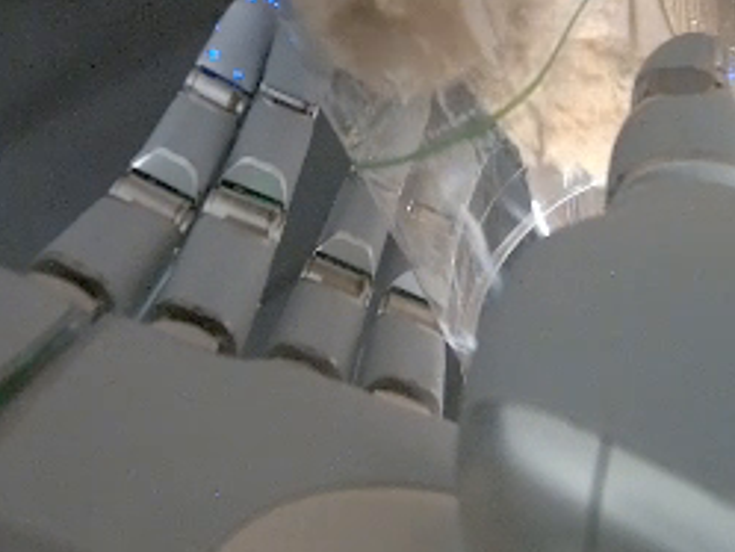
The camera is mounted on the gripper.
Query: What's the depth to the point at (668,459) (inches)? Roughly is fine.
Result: Depth: 2 in.
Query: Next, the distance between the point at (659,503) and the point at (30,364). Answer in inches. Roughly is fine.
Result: Around 2 in, point to point.
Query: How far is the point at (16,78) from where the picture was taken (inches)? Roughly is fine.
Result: Close to 15 in.
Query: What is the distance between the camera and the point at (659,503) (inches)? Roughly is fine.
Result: I'd say 2 in.
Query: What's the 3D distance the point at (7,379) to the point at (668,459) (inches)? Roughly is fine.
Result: Roughly 2 in in a straight line.
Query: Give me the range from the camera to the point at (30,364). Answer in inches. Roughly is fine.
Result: Depth: 3 in.
